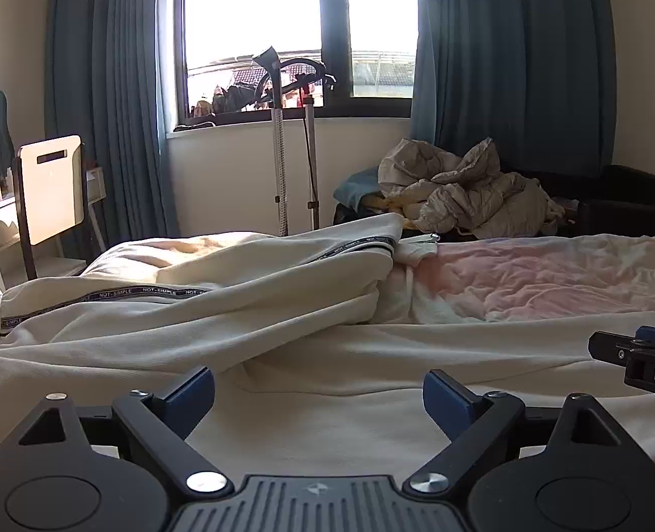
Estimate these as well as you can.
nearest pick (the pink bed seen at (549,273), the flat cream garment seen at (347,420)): The flat cream garment.
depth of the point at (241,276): 50.3 centimetres.
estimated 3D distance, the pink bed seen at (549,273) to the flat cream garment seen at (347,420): 48.2 centimetres.
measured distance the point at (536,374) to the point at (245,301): 29.9 centimetres.
